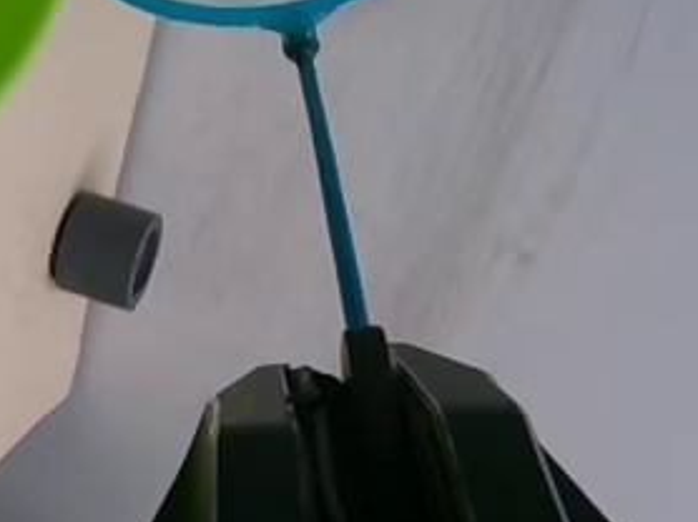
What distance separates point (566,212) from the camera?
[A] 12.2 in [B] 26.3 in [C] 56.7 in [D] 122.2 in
[B] 26.3 in
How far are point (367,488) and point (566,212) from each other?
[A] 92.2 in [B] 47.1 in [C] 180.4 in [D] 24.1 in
[D] 24.1 in
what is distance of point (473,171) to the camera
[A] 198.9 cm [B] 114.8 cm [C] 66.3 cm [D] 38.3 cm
[C] 66.3 cm
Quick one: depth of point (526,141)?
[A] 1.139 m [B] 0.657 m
[B] 0.657 m
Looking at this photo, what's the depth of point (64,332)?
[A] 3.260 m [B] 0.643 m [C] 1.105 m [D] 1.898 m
[B] 0.643 m
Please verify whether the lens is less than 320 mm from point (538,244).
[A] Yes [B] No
[B] No
